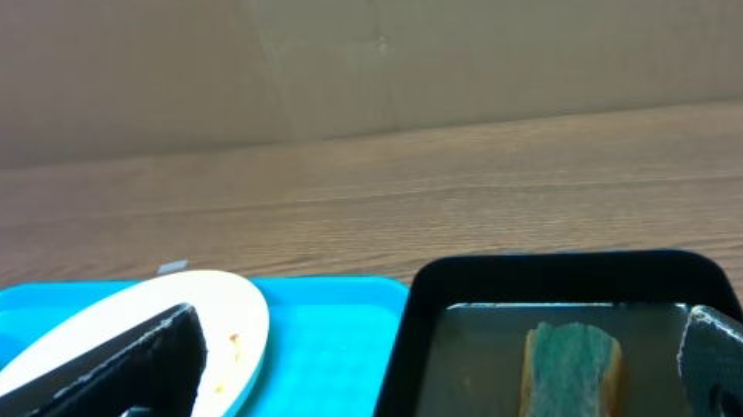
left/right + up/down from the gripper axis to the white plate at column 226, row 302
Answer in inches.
Move 6.3 inches left and 7.4 inches down.
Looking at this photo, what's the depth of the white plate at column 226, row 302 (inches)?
14.6 inches, roughly.
